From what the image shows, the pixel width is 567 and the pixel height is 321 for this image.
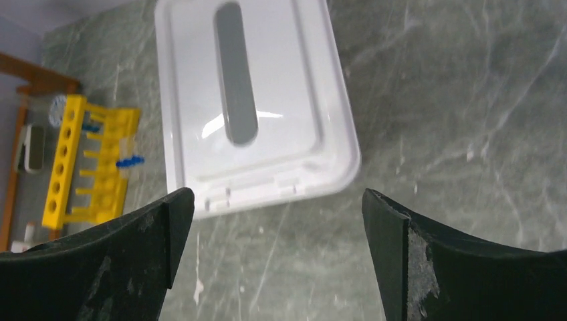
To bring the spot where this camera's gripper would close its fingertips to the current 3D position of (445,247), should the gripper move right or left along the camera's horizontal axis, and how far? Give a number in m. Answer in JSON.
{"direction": "right", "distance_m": 0.045}

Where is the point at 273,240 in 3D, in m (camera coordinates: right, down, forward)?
(-0.023, 0.121, 0.432)

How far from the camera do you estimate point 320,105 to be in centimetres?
26.8

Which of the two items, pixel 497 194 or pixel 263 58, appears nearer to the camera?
pixel 263 58

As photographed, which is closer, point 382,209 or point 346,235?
point 382,209

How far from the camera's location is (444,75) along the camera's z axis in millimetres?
376

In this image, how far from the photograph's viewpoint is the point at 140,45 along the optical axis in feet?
1.953

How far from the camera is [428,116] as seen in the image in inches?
14.83

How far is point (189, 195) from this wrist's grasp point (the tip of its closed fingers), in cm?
4.4

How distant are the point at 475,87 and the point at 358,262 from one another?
26.9 cm

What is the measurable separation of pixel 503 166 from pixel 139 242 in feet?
1.277

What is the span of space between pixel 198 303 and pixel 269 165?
318 millimetres

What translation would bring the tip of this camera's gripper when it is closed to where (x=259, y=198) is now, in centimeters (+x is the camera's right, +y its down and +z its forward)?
(-2.3, 1.9, 13.3)

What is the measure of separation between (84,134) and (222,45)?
474mm

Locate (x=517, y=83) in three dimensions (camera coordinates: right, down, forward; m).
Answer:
(0.275, -0.091, 0.345)

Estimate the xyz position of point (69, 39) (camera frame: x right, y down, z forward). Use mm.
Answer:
(-529, -288, 691)

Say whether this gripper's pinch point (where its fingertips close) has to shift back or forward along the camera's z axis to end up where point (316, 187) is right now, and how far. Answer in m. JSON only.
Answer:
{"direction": "forward", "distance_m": 0.113}

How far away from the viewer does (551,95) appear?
0.332m

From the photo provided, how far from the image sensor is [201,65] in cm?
32.6

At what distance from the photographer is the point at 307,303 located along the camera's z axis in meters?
0.402

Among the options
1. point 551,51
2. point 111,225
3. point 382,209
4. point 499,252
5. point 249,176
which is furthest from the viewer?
point 551,51

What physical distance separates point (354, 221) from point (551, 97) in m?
0.272

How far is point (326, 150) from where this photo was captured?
26.1 cm

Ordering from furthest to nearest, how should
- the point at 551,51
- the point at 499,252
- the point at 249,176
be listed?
1. the point at 551,51
2. the point at 249,176
3. the point at 499,252

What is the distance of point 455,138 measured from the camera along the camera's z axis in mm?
362

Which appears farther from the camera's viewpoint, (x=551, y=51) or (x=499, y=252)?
(x=551, y=51)

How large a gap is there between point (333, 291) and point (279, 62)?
0.990 feet
